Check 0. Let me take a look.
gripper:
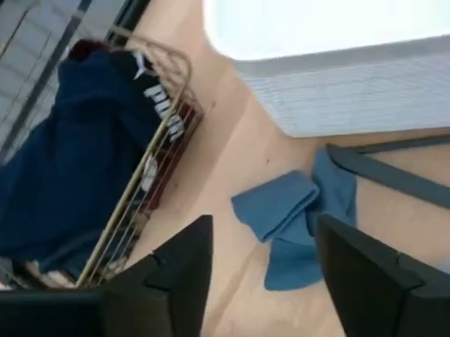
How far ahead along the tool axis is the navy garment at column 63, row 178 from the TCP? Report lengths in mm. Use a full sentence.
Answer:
Moving straight along its axis, the tool tip reaches the level of the navy garment at column 63, row 178 after 169 millimeters.
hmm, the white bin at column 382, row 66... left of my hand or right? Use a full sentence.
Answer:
Aligning the TCP with the white bin at column 382, row 66 requires a shift to the right.
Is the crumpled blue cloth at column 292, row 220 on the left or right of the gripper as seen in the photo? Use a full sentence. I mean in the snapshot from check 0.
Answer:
The crumpled blue cloth at column 292, row 220 is positioned to the gripper's right.
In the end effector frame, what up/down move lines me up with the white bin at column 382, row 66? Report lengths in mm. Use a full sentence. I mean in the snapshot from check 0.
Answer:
In the gripper frame, the vertical correction needed to align with the white bin at column 382, row 66 is 54 millimeters up.
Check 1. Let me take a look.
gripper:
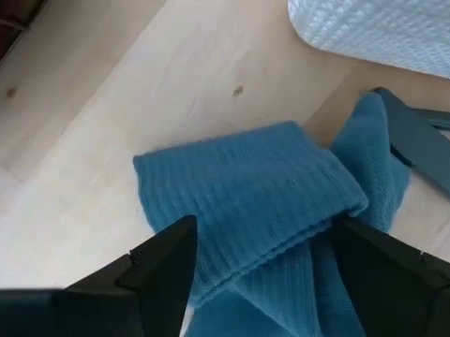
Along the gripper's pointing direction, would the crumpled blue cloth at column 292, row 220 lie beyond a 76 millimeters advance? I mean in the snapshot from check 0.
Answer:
yep
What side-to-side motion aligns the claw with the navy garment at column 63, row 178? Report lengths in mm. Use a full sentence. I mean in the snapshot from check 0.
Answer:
To line the gripper up with the navy garment at column 63, row 178, it needs to move 172 millimeters to the left.
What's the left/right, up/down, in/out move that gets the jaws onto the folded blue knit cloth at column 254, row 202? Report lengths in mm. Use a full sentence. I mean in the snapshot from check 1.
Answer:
My fingers reach the folded blue knit cloth at column 254, row 202 once I move 2 millimeters to the left, 5 millimeters up and 9 millimeters forward.
